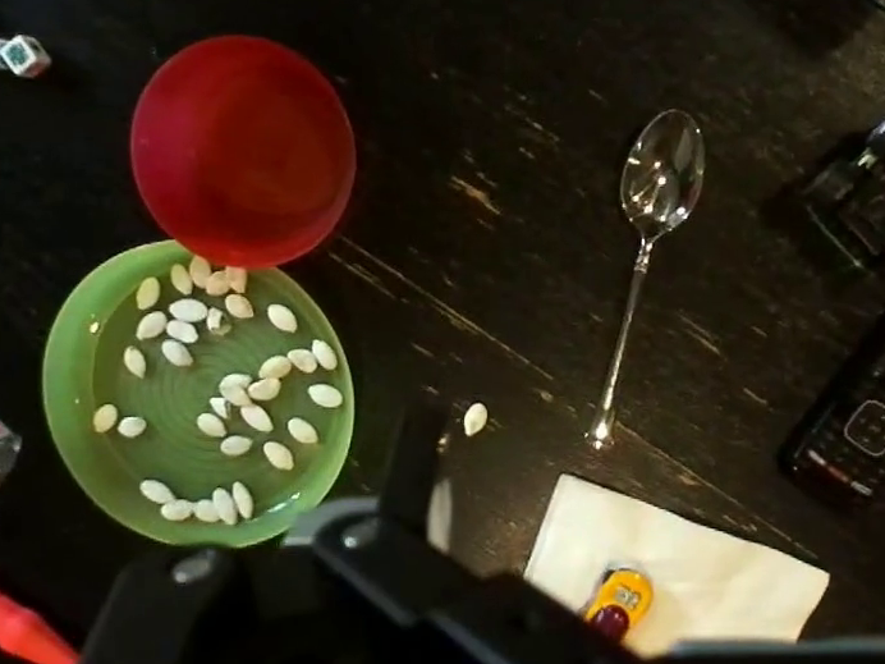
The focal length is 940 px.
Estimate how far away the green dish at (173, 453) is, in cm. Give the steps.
Physical size ~ 18.5 cm
Opposite edges: (45, 357), (349, 442)
Size in pixels = sqrt((349 - 45)**2 + (442 - 357)**2) = 316 px
Distance from the camera = focal length * physical size / size in pixels = 940 * 18.5 / 316 = 55.0 cm
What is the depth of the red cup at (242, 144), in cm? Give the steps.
Physical size ~ 12.1 cm
Opposite edges: (242, 36), (242, 266)
Size in pixels = 266 - 36 = 230 px
Distance from the camera = focal length * physical size / size in pixels = 940 * 12.1 / 230 = 49.5 cm
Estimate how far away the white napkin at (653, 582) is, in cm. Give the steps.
Physical size ~ 16.4 cm
Opposite edges: (535, 539), (797, 635)
Size in pixels = sqrt((797 - 535)**2 + (635 - 539)**2) = 279 px
Distance from the camera = focal length * physical size / size in pixels = 940 * 16.4 / 279 = 55.3 cm
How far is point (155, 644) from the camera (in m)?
0.095
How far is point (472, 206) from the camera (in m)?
0.531
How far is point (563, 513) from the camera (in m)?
0.557
